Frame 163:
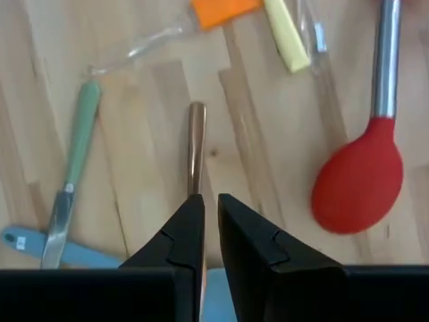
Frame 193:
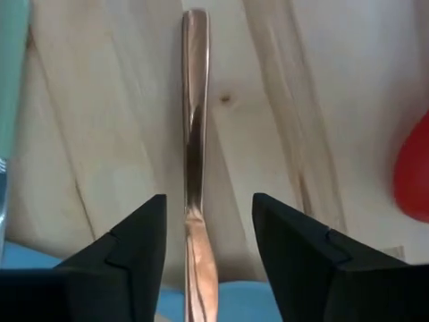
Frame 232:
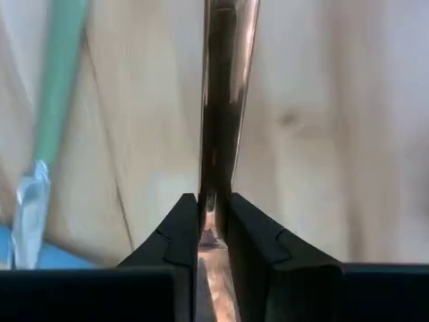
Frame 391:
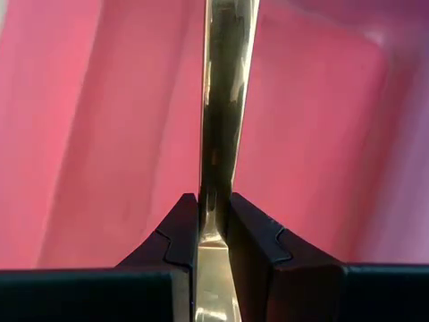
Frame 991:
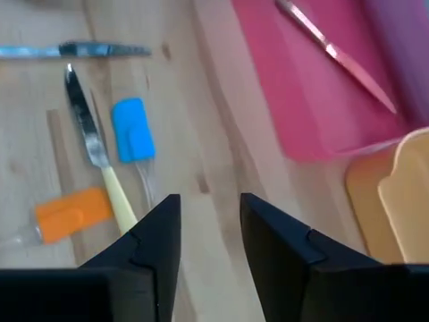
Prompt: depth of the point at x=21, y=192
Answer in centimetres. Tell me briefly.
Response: It's about 23.1 centimetres away.

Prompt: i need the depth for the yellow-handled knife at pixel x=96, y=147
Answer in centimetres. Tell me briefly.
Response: About 25.6 centimetres.

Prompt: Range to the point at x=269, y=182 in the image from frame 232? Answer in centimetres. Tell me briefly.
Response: Around 16.4 centimetres.

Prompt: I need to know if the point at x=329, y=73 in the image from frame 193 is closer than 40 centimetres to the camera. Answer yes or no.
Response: yes

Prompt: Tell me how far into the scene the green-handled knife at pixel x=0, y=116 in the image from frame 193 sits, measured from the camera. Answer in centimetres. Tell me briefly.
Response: Approximately 15.9 centimetres.

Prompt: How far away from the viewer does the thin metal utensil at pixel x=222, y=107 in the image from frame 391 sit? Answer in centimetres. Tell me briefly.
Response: I'd estimate 8.2 centimetres.

